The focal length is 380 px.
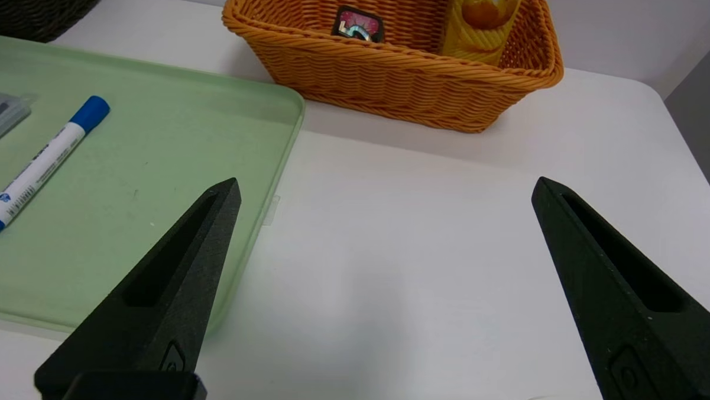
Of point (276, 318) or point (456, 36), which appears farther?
point (456, 36)

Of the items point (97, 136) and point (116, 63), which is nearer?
point (97, 136)

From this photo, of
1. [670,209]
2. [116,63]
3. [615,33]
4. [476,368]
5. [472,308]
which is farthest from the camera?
[615,33]

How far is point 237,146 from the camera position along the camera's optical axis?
0.34 m

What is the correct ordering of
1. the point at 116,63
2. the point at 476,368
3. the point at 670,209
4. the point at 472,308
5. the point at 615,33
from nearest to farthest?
the point at 476,368
the point at 472,308
the point at 670,209
the point at 116,63
the point at 615,33

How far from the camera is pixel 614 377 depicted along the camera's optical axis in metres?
0.08

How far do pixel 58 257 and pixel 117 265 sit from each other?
0.04 metres

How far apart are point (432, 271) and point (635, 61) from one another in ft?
1.35

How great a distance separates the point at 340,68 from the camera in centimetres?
34.0

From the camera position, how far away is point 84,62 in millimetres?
396

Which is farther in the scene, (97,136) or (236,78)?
(236,78)

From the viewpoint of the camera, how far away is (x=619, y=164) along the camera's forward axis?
0.38 metres

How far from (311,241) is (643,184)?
1.063 ft

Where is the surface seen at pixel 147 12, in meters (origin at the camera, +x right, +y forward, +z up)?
(-0.263, 0.484, 0.238)

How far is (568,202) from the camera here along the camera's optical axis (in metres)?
0.10

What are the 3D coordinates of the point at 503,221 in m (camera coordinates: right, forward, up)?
(0.124, 0.322, -0.018)

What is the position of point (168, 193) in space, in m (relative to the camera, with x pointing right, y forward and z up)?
(-0.149, 0.304, 0.005)

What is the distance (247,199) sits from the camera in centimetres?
30.9

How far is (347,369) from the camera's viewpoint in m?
0.23

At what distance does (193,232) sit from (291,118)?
296 mm

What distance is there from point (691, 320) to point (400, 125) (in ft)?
1.10

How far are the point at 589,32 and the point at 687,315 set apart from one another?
1.630ft

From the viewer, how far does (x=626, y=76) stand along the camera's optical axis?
49.1cm
